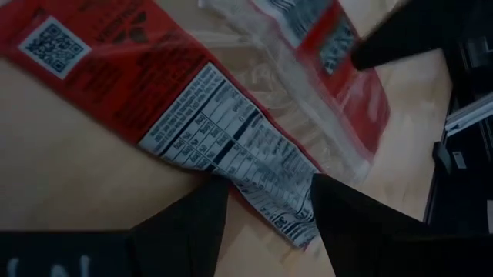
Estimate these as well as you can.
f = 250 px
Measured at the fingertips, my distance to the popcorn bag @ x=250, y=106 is 3.5 cm.
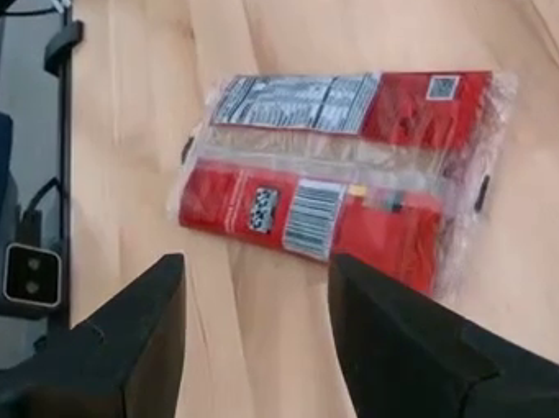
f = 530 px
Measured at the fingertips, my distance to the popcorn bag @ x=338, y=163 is 15.9 cm.
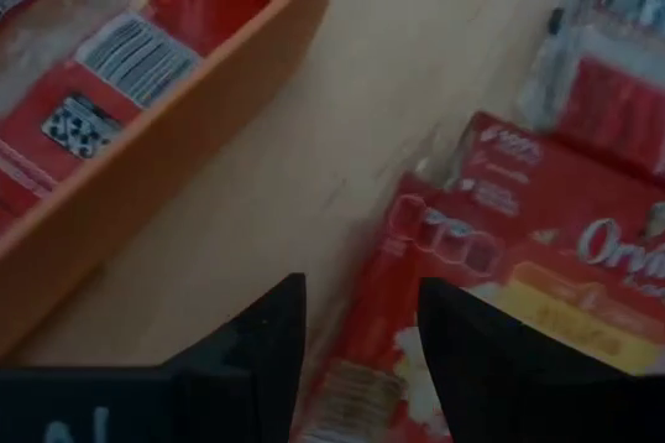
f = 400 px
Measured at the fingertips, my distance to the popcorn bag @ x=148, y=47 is 11.9 cm.
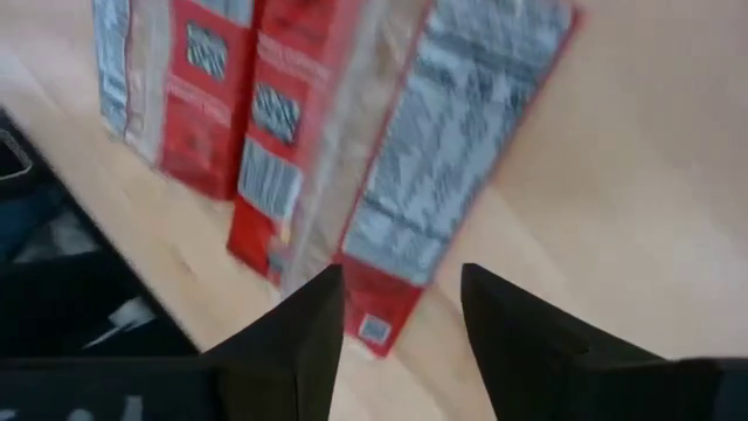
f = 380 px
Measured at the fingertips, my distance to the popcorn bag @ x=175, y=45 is 14.6 cm.
